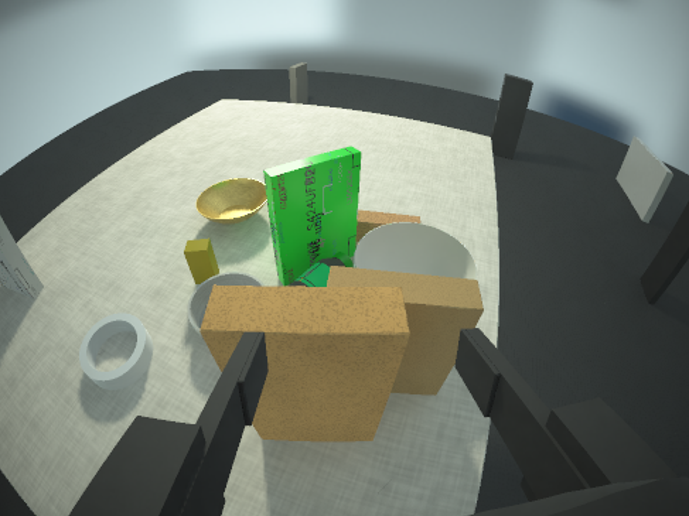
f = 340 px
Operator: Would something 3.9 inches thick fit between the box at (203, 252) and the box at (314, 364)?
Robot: yes
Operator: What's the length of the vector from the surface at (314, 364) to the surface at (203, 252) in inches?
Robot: approximately 11.1 inches
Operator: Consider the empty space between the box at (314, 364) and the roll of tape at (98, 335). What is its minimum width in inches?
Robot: approximately 6.1 inches
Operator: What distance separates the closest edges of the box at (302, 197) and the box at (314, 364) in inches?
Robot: approximately 6.8 inches
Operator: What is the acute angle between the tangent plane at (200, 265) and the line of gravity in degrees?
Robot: approximately 0°
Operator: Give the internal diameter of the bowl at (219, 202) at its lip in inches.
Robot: approximately 4.8 inches
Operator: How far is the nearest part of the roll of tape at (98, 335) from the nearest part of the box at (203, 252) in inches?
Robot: approximately 3.8 inches
